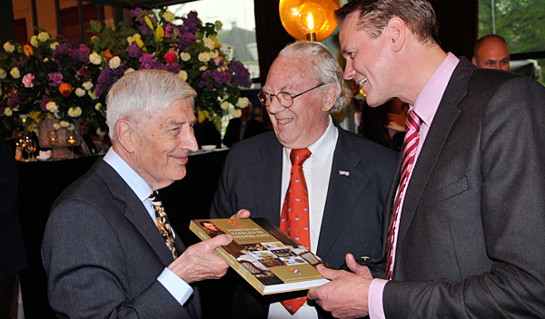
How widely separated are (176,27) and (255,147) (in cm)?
188

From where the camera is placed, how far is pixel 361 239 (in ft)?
6.20

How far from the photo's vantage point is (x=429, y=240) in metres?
1.25

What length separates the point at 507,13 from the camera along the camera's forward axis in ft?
23.3

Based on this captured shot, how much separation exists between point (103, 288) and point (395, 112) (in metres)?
2.76

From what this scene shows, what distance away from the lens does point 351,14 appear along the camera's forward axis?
60.9 inches

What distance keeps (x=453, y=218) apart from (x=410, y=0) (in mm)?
744

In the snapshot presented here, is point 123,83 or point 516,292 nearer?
point 516,292

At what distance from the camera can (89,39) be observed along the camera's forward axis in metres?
3.64

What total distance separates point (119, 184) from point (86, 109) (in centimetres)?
227

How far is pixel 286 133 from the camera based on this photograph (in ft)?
6.70

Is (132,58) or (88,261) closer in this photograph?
(88,261)

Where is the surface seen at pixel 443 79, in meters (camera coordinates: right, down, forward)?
(0.55, -0.26, 1.37)

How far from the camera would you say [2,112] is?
3.87 metres

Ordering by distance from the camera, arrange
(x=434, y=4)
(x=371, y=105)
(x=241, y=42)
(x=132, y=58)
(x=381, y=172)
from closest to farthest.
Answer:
1. (x=371, y=105)
2. (x=381, y=172)
3. (x=132, y=58)
4. (x=434, y=4)
5. (x=241, y=42)

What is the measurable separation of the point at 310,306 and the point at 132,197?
0.89 m

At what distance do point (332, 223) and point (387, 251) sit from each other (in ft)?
1.23

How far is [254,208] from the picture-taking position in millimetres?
2053

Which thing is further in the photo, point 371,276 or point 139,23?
point 139,23

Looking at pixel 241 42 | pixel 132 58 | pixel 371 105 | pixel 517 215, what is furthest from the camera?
pixel 241 42

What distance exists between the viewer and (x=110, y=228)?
4.68 ft

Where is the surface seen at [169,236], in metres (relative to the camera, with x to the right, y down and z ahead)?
(-0.43, 0.32, 1.76)

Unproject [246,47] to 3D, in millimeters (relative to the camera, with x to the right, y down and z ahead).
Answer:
(-588, -2549, 9617)
